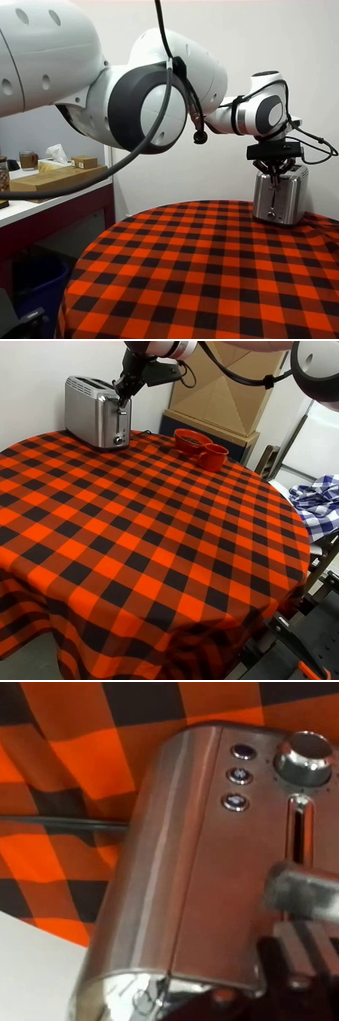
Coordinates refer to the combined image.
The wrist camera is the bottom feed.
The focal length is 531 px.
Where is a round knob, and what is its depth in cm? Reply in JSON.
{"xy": [304, 758], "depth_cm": 22.7}
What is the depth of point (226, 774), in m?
0.232
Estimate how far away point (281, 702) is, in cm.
26.0
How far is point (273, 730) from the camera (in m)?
0.254
